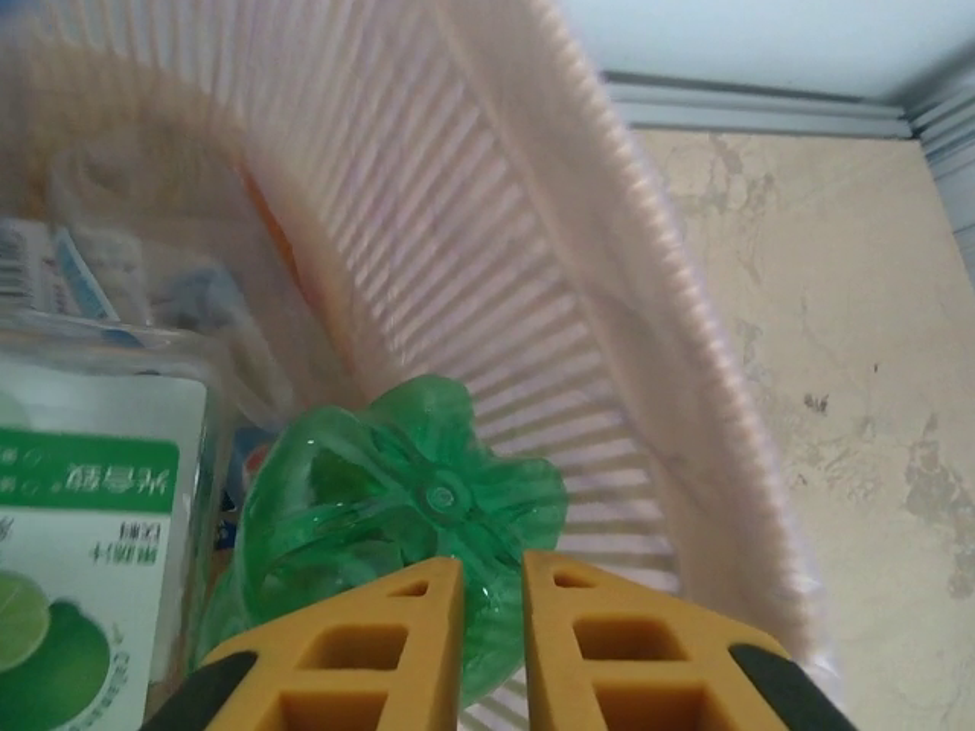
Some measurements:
> Along the gripper's own up/down axis, how far is the tall beige pink-lined bin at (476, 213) from the gripper's pointing line, in millimetres? Format: JSON Positive means down.
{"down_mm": -47}
> Is the tool tip left of the green bottle? Format: JSON
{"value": false}
> What's the lateral misalignment of the tall beige pink-lined bin relative to the jaws, in millimetres? Format: JSON Count right as positive.
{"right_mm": -2}
